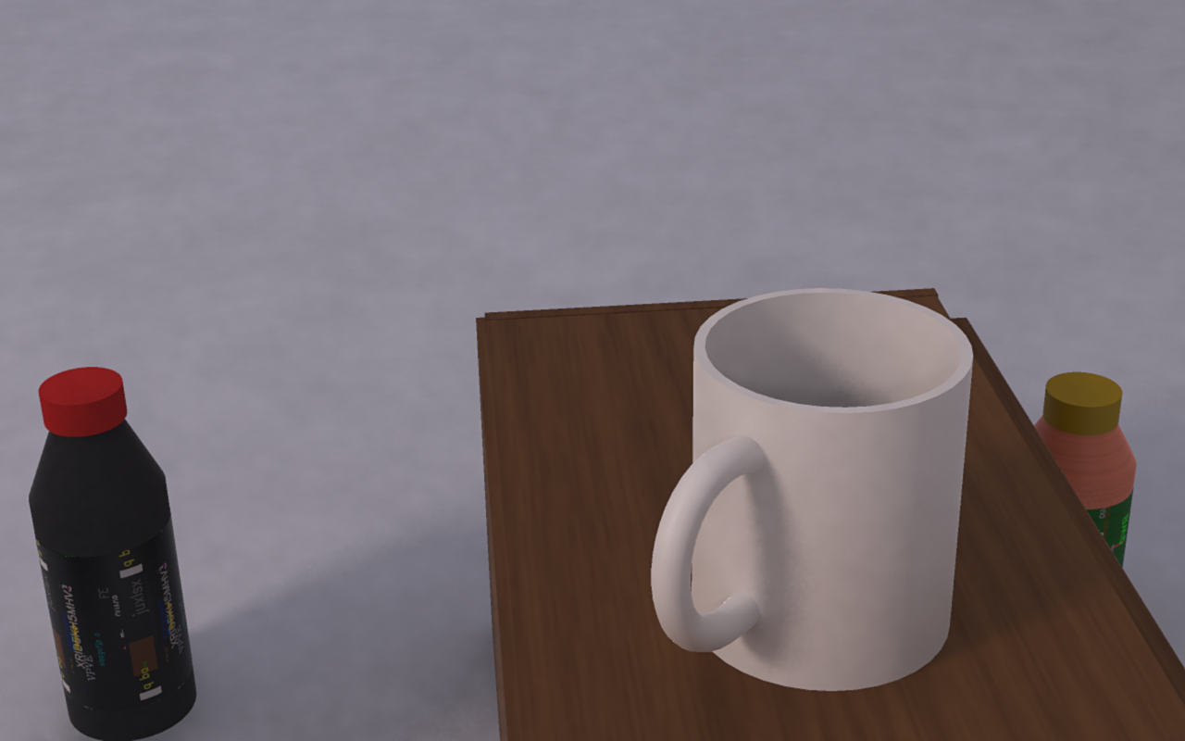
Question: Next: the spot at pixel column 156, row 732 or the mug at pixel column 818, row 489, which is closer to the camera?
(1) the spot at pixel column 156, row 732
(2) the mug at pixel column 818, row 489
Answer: (2)

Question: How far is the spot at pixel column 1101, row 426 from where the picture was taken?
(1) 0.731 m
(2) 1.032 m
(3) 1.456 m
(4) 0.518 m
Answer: (1)

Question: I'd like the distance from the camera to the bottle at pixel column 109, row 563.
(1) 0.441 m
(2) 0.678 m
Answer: (2)

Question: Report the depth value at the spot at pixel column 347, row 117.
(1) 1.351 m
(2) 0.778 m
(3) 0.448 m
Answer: (1)

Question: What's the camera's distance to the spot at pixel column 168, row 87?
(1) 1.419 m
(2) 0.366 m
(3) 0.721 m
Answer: (1)

